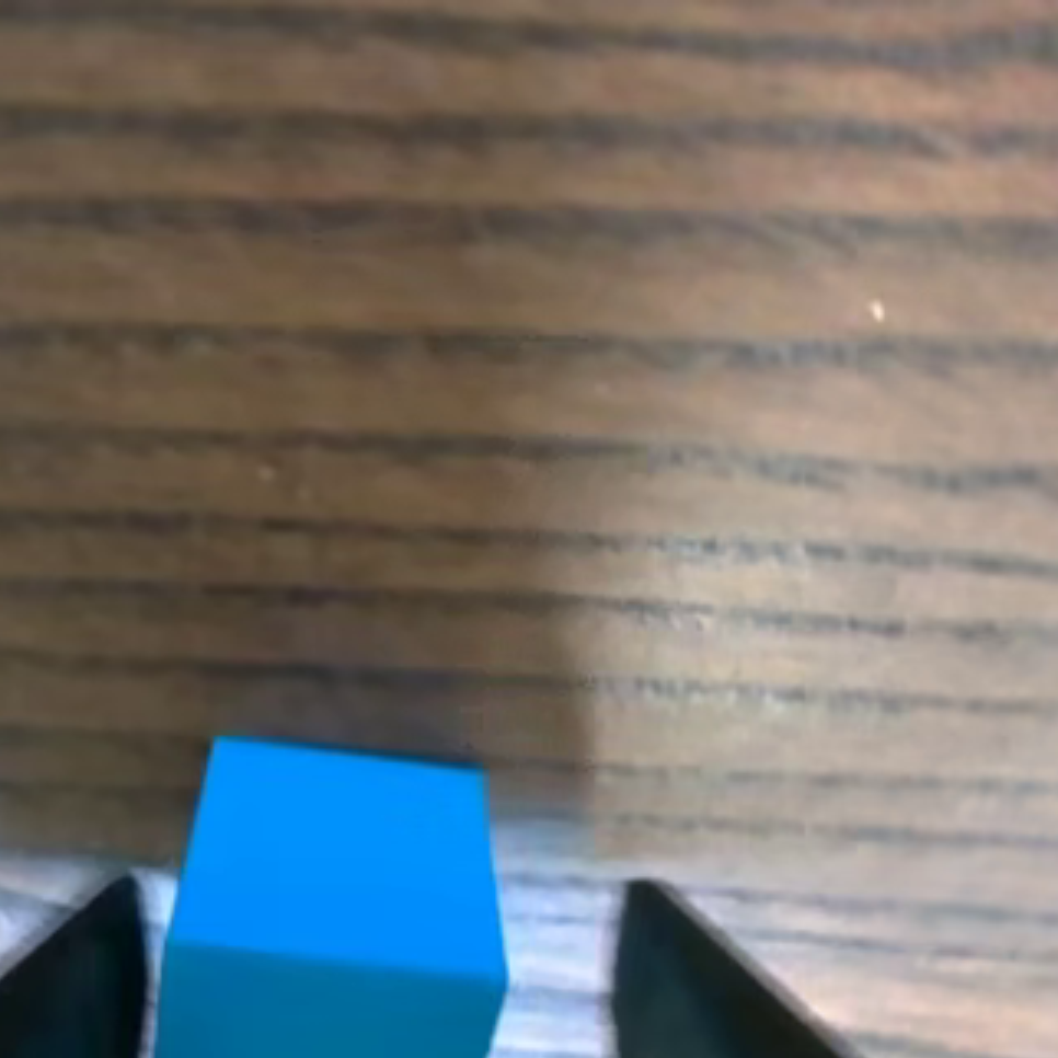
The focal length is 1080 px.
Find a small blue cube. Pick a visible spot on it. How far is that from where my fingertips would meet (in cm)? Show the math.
Where the fingertips would meet: at (382, 933), depth ≈ 9.9 cm
Small blue cube: at (336, 964), depth ≈ 8.0 cm
Ahead = object depth - fingertip depth = 8.0 - 9.9 = -1.9 cm
Right of the fingertips ≈ -0.3 cm
Down from the fingertips ≈ -0.4 cm
Distance = sqrt(ahead^2 + right^2 + down^2) = sqrt((-1.9)^2 + (-0.3)^2 + (-0.4)^2) = 2.0 cm
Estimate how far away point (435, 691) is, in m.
0.105
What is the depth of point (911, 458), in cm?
9.8
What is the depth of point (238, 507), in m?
0.098
